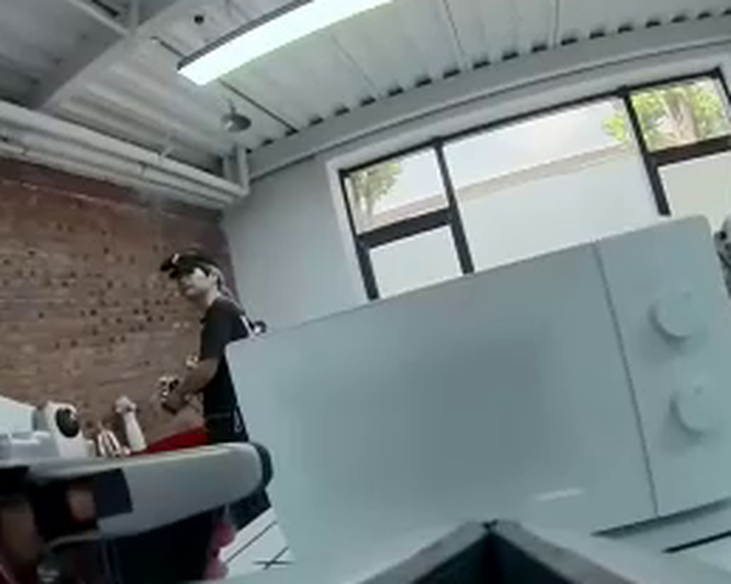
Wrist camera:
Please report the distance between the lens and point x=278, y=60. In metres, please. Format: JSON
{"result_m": 2.7}
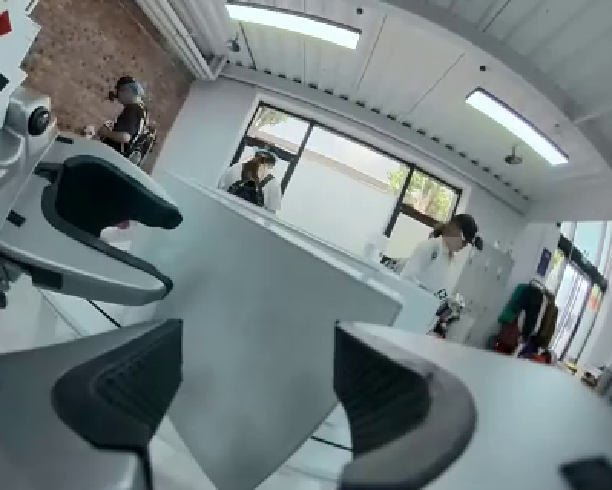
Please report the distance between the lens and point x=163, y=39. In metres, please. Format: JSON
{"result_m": 1.8}
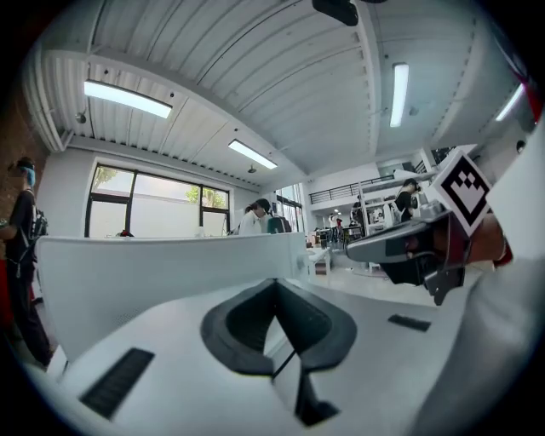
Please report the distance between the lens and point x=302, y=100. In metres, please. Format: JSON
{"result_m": 1.5}
